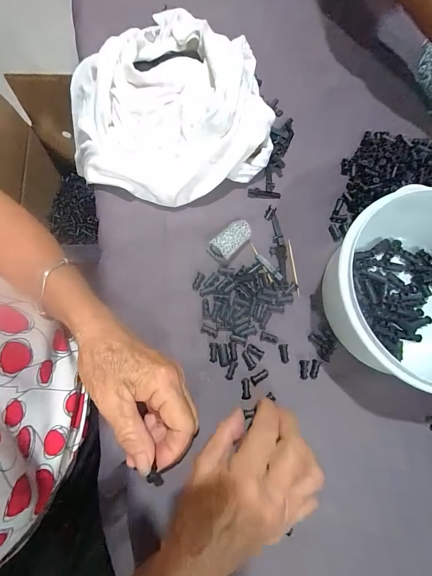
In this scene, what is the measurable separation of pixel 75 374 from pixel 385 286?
0.321 metres

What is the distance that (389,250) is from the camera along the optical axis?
0.297 meters

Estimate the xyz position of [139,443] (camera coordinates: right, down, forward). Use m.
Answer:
(-0.054, 0.112, 0.207)

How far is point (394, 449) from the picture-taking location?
357 millimetres

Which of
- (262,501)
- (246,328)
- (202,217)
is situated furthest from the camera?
(202,217)

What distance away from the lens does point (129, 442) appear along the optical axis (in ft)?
0.672

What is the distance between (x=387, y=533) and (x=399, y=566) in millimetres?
27

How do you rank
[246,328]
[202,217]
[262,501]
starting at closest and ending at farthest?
[262,501] < [246,328] < [202,217]

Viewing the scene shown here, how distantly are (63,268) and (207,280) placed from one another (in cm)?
13.3

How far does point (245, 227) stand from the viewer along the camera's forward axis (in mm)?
294

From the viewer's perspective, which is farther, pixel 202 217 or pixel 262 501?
pixel 202 217

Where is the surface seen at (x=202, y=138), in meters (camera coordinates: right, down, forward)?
(-0.013, -0.144, 0.278)

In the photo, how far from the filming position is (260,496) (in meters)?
0.189

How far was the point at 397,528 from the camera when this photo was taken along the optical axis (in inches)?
11.90

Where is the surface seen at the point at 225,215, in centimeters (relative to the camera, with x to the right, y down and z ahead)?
(1.0, -7.8, 30.9)

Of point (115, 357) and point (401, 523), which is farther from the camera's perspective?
point (401, 523)

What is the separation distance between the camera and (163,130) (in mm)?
293

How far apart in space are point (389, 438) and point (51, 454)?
1.269 ft

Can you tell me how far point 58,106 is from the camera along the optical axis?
0.636m

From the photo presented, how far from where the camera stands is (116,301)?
28.6cm

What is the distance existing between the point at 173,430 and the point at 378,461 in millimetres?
291

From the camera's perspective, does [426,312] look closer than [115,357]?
No

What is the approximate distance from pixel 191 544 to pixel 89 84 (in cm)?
43.2
